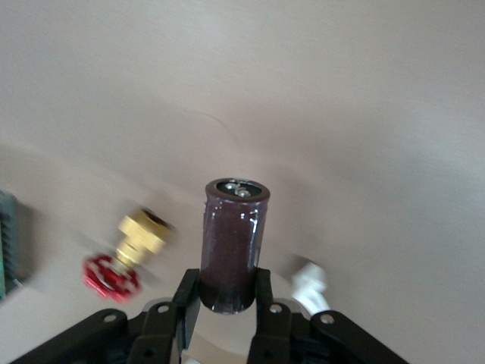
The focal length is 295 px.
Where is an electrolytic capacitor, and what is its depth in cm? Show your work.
Pixel: (232, 244)
Edge pixels: (229, 314), (238, 179)
Span in pixels = sqrt((238 - 229)^2 + (314 - 179)^2) = 135 px
Actual span ≈ 6.8 cm
Distance = focal length * actual span / span in pixels = 295 * 6.8 / 135 = 14.9 cm
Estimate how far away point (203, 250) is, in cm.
14.6
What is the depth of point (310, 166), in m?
0.23
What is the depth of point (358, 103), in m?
0.21
